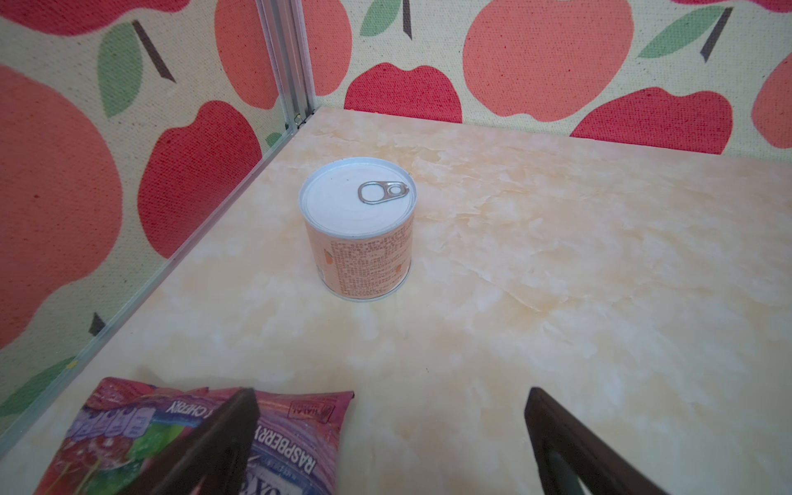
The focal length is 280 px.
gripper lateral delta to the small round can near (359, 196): 2.0 cm to the left
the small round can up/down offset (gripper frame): 3.3 cm up
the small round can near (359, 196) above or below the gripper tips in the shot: above
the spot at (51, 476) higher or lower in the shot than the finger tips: lower
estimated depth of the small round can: 17.6 cm
